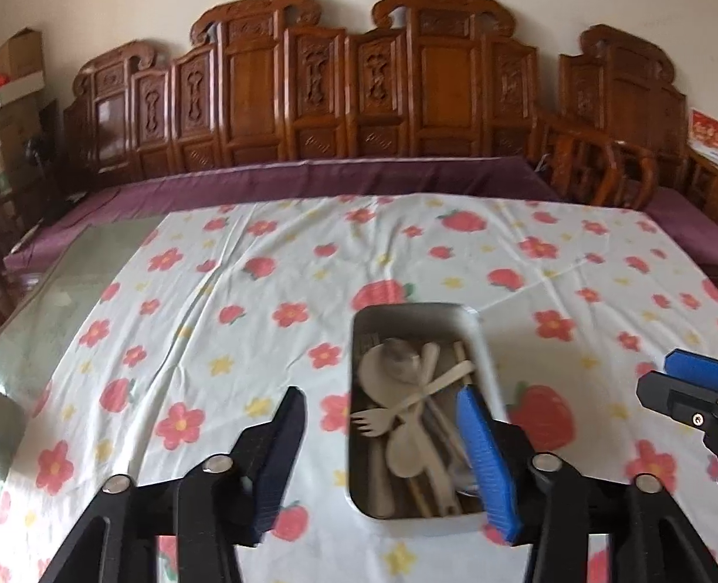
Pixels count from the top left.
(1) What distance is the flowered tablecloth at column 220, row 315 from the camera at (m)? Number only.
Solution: 0.438
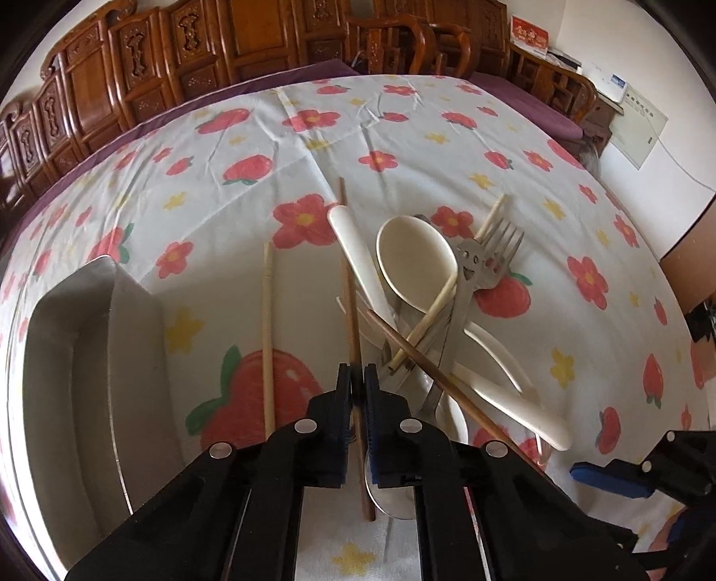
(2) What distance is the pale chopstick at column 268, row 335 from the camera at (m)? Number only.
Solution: 0.152
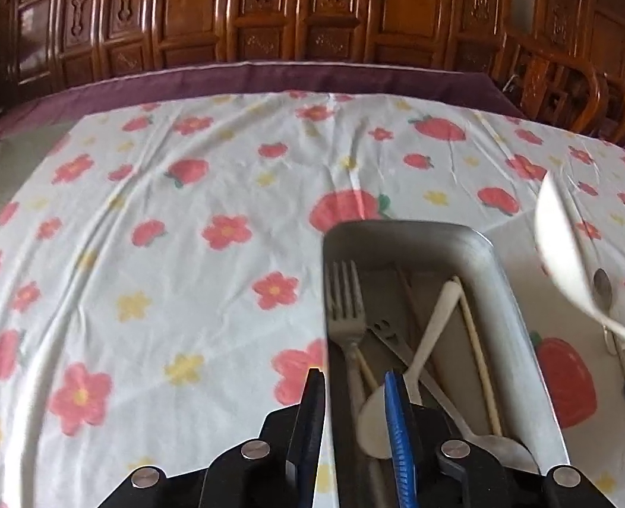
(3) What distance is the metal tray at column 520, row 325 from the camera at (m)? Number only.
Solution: 0.191
